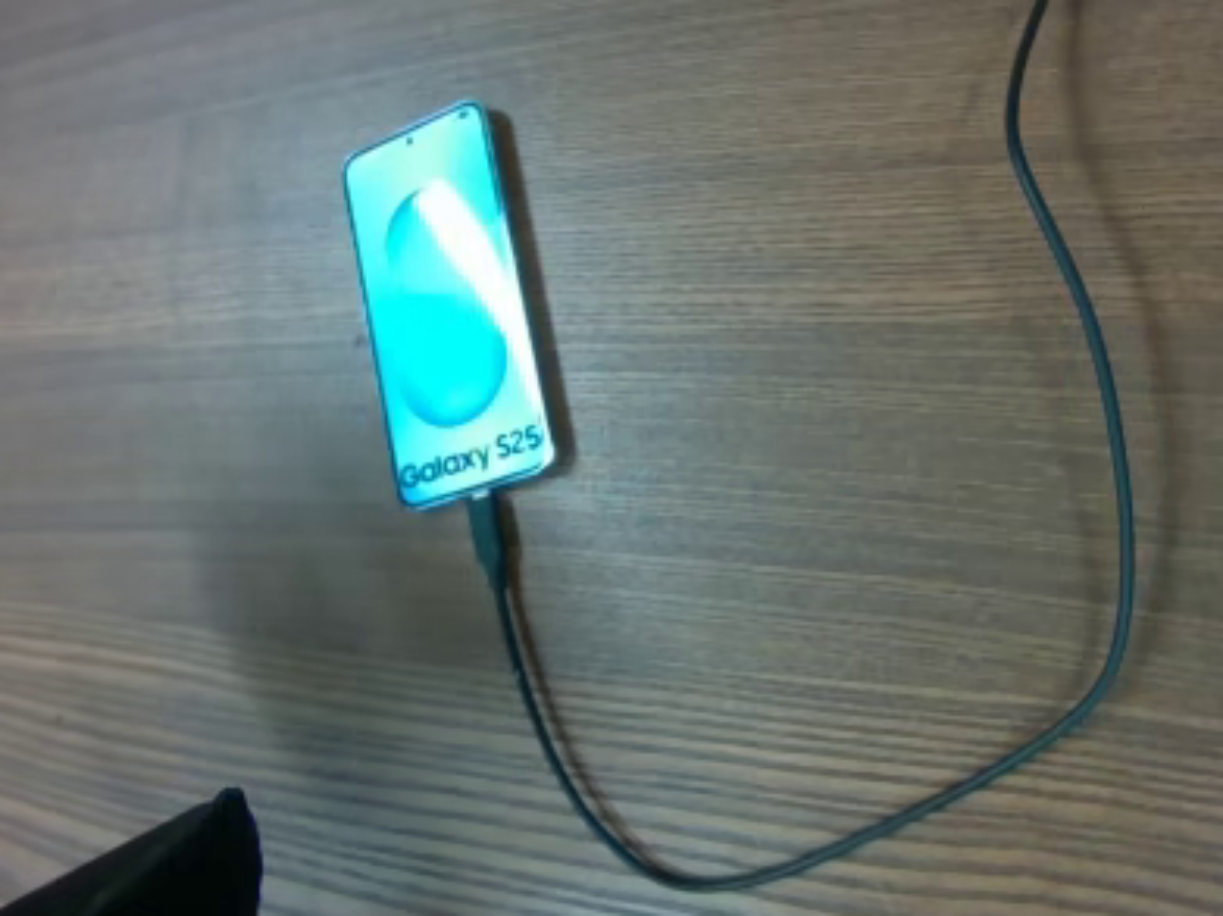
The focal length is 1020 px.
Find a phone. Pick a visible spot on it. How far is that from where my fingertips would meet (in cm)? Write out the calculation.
Where the fingertips would meet: at (745, 857), depth ≈ 9.5 cm
Phone: at (426, 201), depth ≈ 38.5 cm
Forward = object depth - fingertip depth = 38.5 - 9.5 = 29.0 cm
Right of the fingertips ≈ -12.2 cm
Down from the fingertips ≈ -14.3 cm
Straight-line distance = sqrt(forward^2 + right^2 + down^2) = sqrt(29.0^2 + (-12.2)^2 + (-14.3)^2) = 34.6 cm
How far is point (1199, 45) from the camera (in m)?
0.306
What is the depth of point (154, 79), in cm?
44.9
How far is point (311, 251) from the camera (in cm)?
41.3
